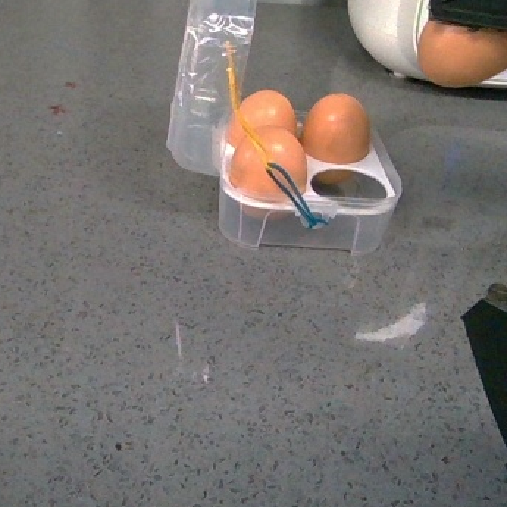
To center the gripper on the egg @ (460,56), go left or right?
Right.
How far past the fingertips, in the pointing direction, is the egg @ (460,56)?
Around 5.7 inches.
